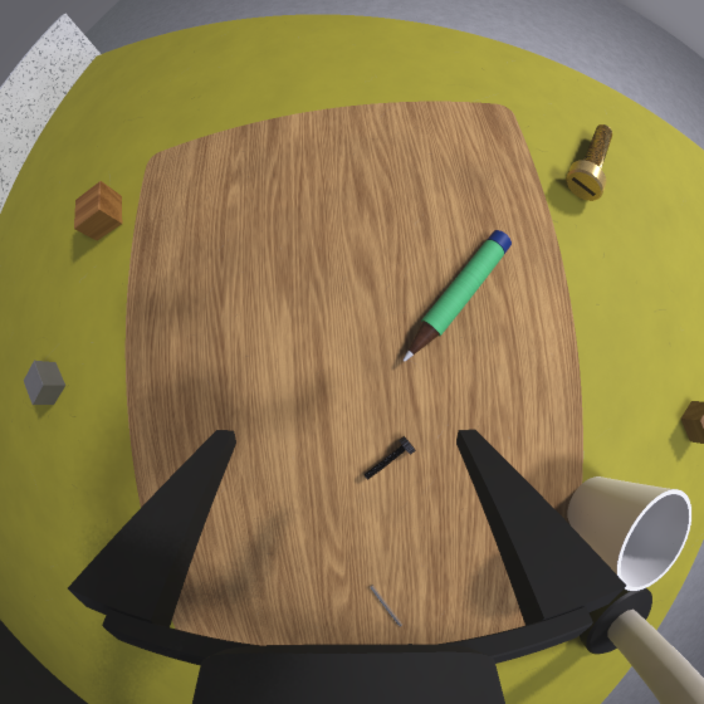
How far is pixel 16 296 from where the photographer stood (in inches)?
11.92

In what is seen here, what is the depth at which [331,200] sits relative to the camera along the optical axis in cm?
26.7

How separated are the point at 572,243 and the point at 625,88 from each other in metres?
2.492

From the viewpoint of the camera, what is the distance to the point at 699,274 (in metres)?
0.229

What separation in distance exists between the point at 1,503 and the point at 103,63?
2.589 ft

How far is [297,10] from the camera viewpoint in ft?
4.751

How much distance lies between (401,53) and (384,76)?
53mm

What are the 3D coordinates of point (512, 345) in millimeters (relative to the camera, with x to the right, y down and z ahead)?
(125, -5, 244)

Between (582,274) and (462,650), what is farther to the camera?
(582,274)

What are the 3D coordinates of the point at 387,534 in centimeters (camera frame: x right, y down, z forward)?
(2.8, 14.4, 23.9)

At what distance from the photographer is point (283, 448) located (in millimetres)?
253

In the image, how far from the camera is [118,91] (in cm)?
32.2

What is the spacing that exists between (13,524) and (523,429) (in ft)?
2.237

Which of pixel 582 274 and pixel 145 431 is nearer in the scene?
pixel 582 274

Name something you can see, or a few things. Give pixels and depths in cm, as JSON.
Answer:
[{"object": "cup", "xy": [616, 517], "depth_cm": 15.7}, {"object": "block", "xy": [98, 211], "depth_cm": 25.1}, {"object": "bolt", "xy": [391, 458], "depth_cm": 23.6}, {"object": "marker", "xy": [460, 291], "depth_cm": 23.3}]

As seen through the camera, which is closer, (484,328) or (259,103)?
(484,328)

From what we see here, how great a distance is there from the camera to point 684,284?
9.08 inches

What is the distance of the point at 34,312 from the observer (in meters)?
0.295
